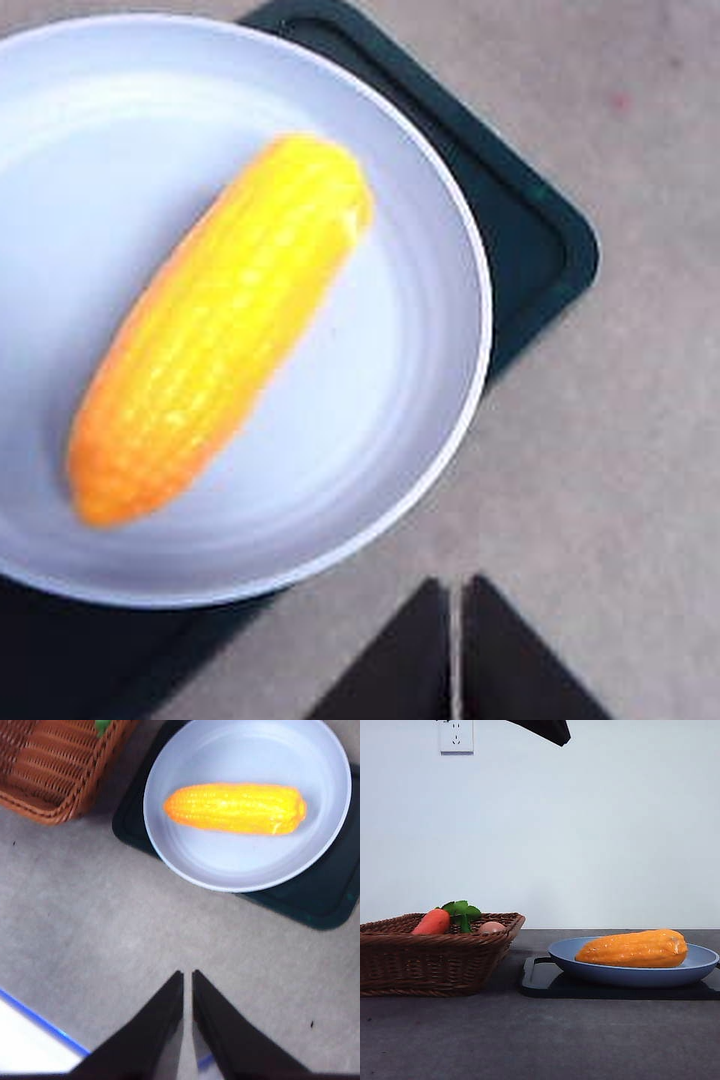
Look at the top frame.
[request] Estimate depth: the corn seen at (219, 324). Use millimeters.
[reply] 346 mm
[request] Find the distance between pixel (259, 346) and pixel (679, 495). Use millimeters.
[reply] 157 mm
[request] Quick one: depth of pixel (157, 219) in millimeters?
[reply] 402 mm
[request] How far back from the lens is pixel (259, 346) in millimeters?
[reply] 354 mm
